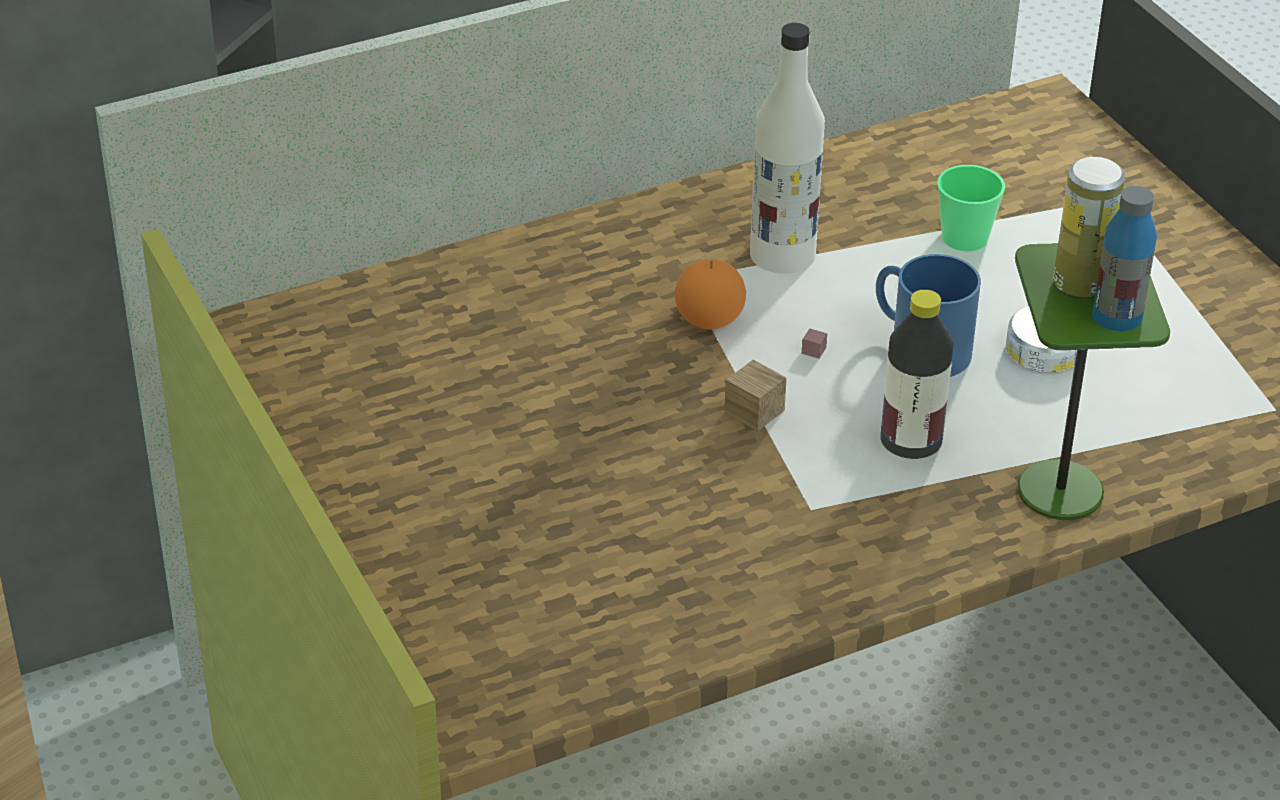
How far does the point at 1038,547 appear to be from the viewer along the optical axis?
2.582 metres

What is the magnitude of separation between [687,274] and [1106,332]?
0.554 meters

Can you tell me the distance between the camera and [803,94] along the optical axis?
2.795 m

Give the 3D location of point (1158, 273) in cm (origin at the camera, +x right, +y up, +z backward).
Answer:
(59.4, 14.5, -293.3)

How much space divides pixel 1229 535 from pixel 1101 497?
0.743 meters

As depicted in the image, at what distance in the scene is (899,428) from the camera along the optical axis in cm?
266.2

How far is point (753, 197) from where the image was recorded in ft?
9.496

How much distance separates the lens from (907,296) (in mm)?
2736

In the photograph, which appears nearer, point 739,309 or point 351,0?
point 739,309

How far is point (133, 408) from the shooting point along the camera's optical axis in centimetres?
319.7

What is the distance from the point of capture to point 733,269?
2821 mm

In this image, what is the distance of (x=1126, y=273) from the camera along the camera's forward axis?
2385mm

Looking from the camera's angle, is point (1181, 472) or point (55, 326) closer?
point (1181, 472)

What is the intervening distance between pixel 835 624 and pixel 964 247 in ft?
2.083

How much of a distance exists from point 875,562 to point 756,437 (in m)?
0.220

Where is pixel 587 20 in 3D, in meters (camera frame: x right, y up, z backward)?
(-0.062, 0.447, -3.017)

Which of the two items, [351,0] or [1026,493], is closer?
[1026,493]
